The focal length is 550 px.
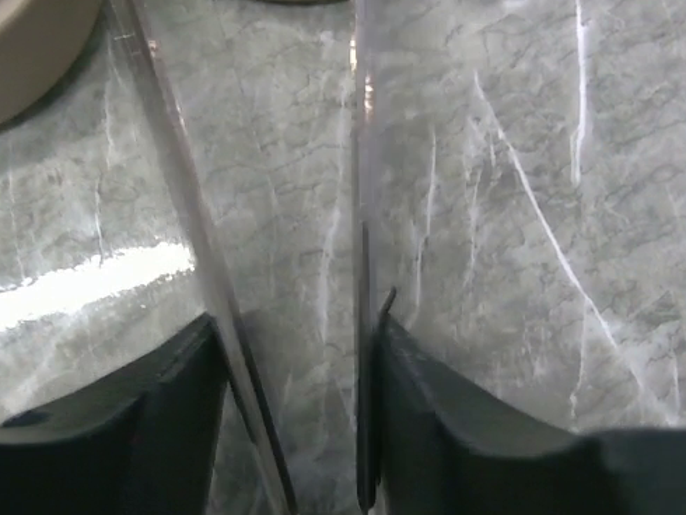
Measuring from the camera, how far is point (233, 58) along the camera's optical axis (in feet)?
0.560

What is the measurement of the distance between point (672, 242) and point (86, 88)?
0.637 feet

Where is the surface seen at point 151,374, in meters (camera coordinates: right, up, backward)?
(-0.034, -0.021, -0.095)

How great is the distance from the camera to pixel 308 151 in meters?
0.170

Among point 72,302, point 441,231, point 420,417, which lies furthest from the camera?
point 441,231

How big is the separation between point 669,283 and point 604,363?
0.118 feet

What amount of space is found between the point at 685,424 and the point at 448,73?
13.5 centimetres

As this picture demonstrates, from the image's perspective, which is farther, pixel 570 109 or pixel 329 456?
pixel 570 109

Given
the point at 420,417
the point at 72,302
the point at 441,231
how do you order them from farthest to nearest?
the point at 441,231
the point at 72,302
the point at 420,417

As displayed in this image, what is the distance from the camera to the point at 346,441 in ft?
0.519

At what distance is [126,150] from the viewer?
0.528 ft

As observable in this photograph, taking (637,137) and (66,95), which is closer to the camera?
(66,95)

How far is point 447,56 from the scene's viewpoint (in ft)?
0.598

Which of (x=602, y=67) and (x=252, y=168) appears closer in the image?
(x=252, y=168)

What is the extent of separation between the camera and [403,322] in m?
0.166

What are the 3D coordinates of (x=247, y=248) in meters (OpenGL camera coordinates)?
(-0.029, 0.003, -0.162)

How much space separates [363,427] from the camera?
15.9cm

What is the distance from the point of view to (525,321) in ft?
0.566

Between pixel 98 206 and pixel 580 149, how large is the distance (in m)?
0.154

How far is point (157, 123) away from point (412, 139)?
0.260ft

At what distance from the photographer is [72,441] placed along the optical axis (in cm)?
6.2

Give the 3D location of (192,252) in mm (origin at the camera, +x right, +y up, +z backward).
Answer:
(-44, 1, -160)

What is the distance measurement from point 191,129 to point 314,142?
3.8 cm
